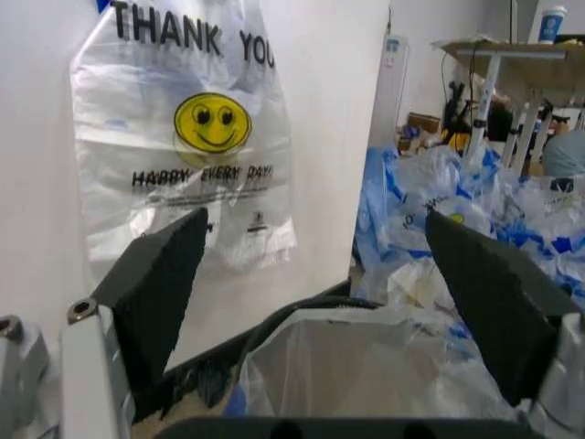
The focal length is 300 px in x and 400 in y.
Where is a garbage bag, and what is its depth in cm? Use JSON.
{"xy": [183, 137], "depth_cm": 38.9}
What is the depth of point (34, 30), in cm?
30.6
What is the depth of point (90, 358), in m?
0.064
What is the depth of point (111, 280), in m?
0.083
